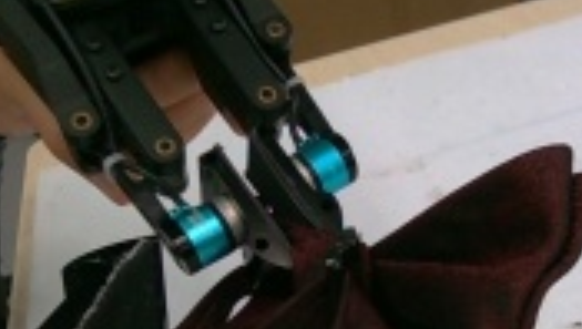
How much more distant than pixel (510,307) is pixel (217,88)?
~10.8 cm
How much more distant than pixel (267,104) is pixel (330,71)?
~42.5 cm
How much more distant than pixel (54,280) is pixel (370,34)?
~161.9 cm
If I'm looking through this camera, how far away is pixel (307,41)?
~203.2 cm
